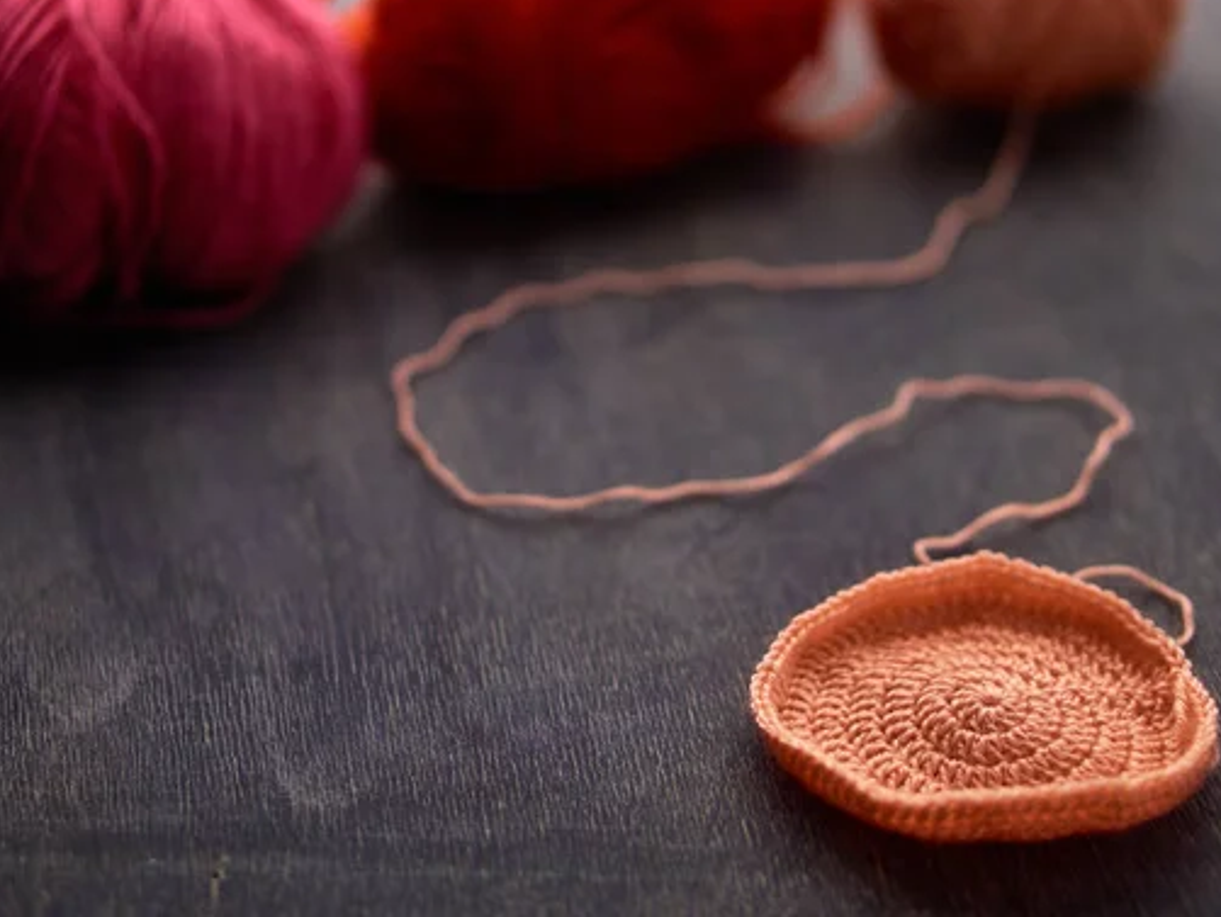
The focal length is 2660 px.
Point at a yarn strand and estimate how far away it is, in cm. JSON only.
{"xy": [828, 443], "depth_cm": 55.1}
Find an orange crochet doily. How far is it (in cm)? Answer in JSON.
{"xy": [986, 704], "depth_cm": 47.9}
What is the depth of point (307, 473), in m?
0.54
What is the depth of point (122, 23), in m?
0.55
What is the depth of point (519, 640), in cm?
50.5
